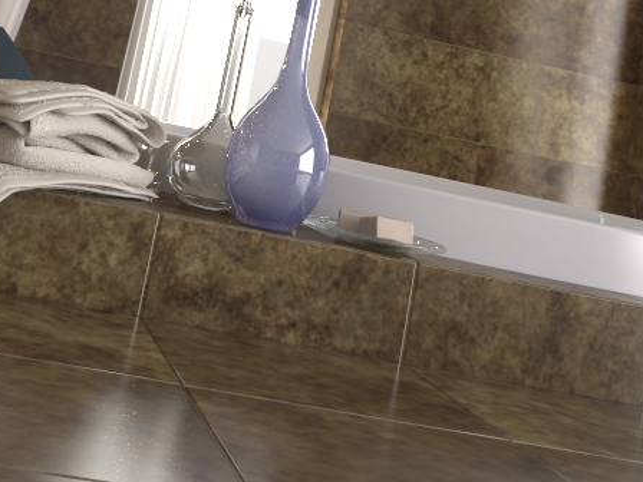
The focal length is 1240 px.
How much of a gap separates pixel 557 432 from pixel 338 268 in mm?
332

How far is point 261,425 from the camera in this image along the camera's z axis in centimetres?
117

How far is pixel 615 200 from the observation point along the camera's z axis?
5.26 m

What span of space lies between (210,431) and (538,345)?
703 mm

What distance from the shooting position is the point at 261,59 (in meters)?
7.43

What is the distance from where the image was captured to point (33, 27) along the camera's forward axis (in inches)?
180

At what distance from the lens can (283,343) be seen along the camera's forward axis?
1.61 meters

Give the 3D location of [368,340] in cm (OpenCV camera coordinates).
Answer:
(6, 12, 165)

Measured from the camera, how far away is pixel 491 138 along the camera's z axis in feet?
16.7

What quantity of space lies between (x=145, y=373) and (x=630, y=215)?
4.18 metres

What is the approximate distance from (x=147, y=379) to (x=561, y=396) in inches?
25.1

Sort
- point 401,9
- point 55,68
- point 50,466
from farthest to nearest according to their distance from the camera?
point 401,9 > point 55,68 > point 50,466

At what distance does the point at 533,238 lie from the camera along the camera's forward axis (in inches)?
72.4

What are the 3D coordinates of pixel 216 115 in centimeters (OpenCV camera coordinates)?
(-15, -17, 178)

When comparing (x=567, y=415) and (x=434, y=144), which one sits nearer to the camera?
(x=567, y=415)

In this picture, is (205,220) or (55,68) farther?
(55,68)

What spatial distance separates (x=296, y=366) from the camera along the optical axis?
1479 mm

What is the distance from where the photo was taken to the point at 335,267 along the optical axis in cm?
163

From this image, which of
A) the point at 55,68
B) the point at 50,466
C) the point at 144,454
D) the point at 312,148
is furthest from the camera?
the point at 55,68

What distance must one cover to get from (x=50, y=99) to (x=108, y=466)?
656mm

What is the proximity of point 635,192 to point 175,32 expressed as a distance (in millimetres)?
1940

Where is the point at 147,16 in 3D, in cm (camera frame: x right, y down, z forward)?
(-65, -81, 463)

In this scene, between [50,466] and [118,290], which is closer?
[50,466]
